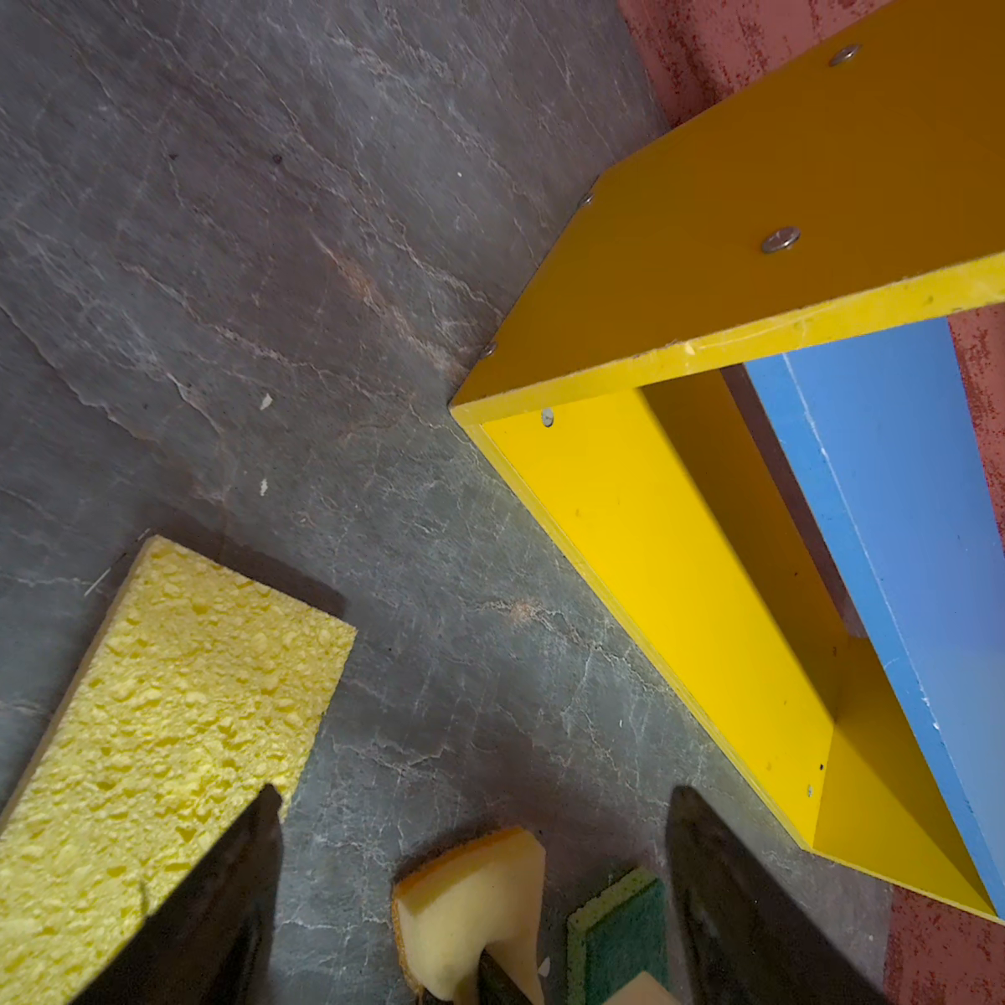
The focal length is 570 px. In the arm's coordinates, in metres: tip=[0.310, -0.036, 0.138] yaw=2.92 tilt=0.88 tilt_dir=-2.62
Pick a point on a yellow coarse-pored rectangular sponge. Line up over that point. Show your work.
Yellow coarse-pored rectangular sponge: at (204, 682)
Spot straight below the gripper: (228, 697)
Error right in the picture ≈ -0.007 m
Error up in the picture ≈ 0.006 m
Picture right, in the arm's axes = (cos(yaw), sin(yaw)) = (cos(2.92), sin(2.92)) = (-0.976, 0.220)
Picture up, in the arm's axes = (-sin(yaw), cos(yaw)) = (-0.220, -0.976)
Move = error right × picture right + error up × picture up = -0.007 × (-0.976, 0.220) + 0.006 × (-0.220, -0.976) = (0.006, -0.007) m
Goal = tip + move = (0.310, -0.036) + (0.006, -0.007) = (0.316, -0.043) m
Distance to move = √(0.006² + (-0.007)²) = 0.009 m
Lined up before moving (within 0.02 m)? 0.009 < 0.02, so yes
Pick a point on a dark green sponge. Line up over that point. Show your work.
Dark green sponge: at (617, 926)
Spot straight below the gripper: (228, 697)
Error right in the picture ≈ 0.204 m
Error up in the picture ≈ -0.144 m
Picture right, in the arm's axes = (cos(yaw), sin(yaw)) = (cos(2.92), sin(2.92)) = (-0.976, 0.220)
Picture up, in the arm's axes = (-sin(yaw), cos(yaw)) = (-0.220, -0.976)
Move = error right × picture right + error up × picture up = 0.204 × (-0.976, 0.220) + (-0.144) × (-0.220, -0.976) = (-0.167, 0.185) m
Goal = tip + move = (0.310, -0.036) + (-0.167, 0.185) = (0.143, 0.149) m
Distance to move = √((-0.167)² + 0.185²) = 0.249 m
Lined up before moving (within 0.02 m)? 0.249 ≥ 0.02, so no
